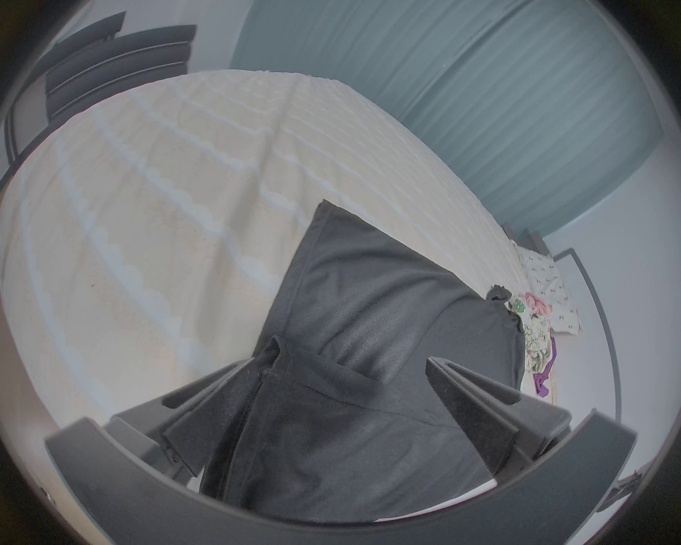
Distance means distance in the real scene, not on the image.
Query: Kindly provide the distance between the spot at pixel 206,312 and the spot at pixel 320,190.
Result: It comes to 0.187 meters.
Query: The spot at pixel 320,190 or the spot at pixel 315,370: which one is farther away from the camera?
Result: The spot at pixel 320,190 sits farther back.
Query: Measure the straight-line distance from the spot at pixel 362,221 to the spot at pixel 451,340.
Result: It comes to 0.198 meters.
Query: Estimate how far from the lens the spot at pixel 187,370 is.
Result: 0.088 meters, roughly.
